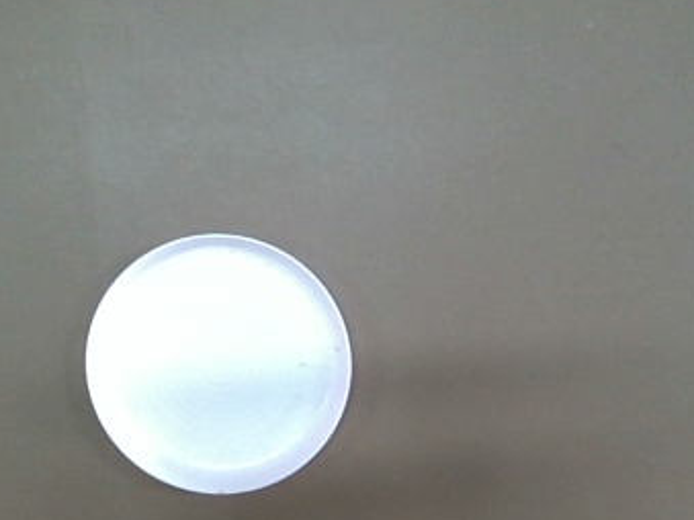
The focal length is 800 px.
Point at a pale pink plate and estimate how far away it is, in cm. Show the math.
Position in the image: (218, 363)
Endpoints: (87, 364), (353, 364)
Size in pixels = 353 - 87 = 266 px
True size ~ 18.7 cm
Distance from the camera = focal length * true size / size in pixels = 800 * 18.7 / 266 = 56.2 cm
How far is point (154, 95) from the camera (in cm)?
53.7
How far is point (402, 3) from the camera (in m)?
0.53
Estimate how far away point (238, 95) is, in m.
0.54
